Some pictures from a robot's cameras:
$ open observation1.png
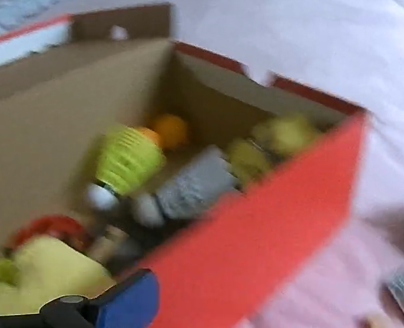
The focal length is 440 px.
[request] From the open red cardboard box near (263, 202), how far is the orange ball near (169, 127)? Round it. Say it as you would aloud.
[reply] Nine inches.
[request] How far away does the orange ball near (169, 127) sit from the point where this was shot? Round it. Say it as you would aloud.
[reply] Nineteen inches.
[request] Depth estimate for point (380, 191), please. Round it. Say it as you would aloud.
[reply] Eighteen inches.
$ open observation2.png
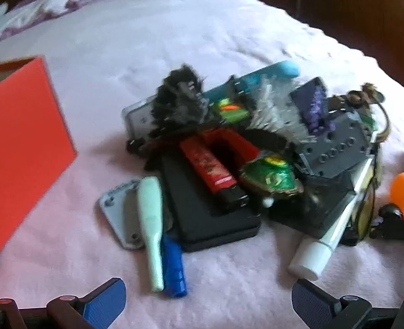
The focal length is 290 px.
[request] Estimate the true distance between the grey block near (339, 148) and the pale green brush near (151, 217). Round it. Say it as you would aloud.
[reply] Seven inches.
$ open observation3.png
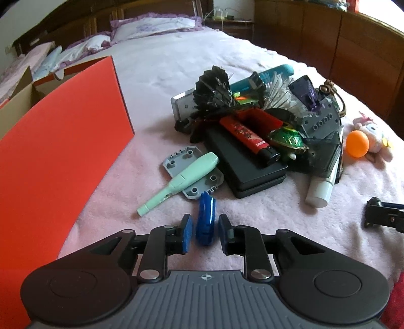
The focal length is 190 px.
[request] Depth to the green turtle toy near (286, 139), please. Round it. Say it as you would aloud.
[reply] Eight inches.
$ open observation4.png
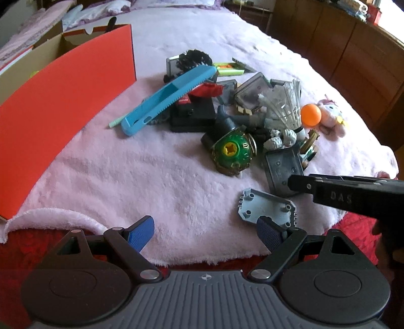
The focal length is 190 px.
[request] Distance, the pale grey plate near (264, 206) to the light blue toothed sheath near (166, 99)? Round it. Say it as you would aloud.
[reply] Seven inches.
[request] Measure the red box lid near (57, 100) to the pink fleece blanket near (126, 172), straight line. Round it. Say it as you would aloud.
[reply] Six inches.
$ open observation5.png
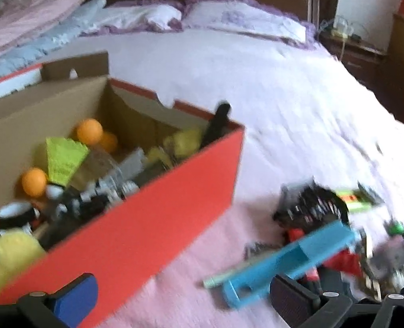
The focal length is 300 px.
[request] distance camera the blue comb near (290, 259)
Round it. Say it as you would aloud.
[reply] Eleven inches.
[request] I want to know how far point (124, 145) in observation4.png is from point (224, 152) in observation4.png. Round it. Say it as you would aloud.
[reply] Five inches.
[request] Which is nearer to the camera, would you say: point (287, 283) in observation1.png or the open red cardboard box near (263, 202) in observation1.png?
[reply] The open red cardboard box near (263, 202) in observation1.png.
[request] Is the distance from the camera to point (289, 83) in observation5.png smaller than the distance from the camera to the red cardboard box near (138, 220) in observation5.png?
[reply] Nope.
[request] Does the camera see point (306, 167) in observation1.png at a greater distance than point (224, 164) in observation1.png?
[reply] Nope.
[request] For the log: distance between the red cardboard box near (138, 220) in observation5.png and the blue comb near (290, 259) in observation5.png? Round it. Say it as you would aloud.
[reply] Six inches.
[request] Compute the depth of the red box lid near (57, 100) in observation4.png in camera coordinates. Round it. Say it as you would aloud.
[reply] Seven inches.
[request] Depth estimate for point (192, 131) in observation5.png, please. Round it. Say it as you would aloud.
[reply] Fourteen inches.
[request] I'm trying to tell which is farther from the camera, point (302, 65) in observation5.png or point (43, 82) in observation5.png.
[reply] Point (302, 65) in observation5.png.
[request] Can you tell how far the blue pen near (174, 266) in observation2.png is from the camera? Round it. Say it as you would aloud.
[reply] Eight inches.
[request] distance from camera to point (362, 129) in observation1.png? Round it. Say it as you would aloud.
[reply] Thirteen inches.
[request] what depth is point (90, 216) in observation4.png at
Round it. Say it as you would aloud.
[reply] Seven inches.
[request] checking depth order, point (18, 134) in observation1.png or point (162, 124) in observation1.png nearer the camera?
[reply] Point (18, 134) in observation1.png.
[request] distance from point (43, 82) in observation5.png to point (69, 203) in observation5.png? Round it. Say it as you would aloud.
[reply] Fourteen inches.
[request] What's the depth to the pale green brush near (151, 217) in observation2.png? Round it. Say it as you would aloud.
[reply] Nine inches.
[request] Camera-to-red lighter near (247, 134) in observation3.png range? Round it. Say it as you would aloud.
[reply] Eight inches.
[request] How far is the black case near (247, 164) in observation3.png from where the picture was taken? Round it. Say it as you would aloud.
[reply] Seven inches.
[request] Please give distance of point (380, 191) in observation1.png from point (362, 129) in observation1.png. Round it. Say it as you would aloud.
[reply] Five inches.
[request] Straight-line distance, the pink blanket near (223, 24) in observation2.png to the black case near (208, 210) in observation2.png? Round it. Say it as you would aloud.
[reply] Twenty-five inches.
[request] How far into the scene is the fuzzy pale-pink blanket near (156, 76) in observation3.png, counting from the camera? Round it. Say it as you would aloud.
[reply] Seventeen inches.
